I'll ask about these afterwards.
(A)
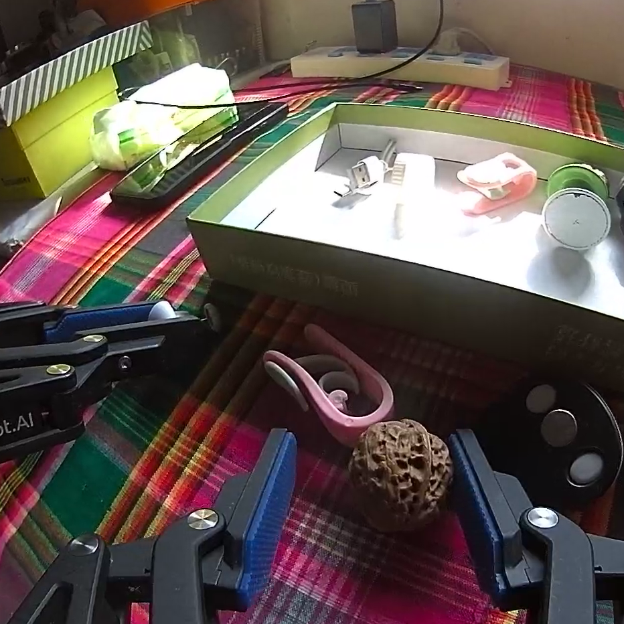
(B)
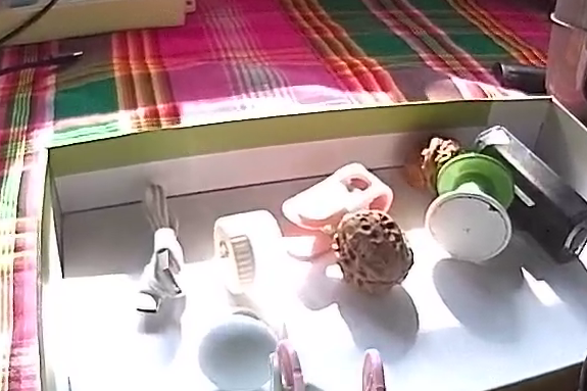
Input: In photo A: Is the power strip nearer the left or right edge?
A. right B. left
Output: A. right
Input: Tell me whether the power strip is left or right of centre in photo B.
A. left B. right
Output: A. left
